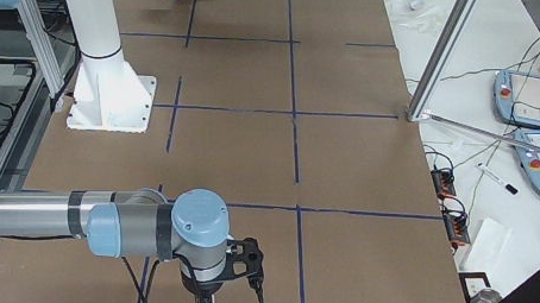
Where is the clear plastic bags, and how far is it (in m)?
(414, 13), 1.953 m
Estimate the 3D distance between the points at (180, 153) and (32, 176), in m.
0.443
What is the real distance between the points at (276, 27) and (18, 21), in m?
0.977
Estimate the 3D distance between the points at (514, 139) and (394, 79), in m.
0.457
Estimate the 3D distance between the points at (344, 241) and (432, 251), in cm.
22.7
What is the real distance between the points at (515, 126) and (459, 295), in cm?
84.2
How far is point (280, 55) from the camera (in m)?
1.653
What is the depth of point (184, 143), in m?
1.388
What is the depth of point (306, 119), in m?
1.450
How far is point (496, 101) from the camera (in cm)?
162.0
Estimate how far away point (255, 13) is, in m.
1.809
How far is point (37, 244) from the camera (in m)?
1.168
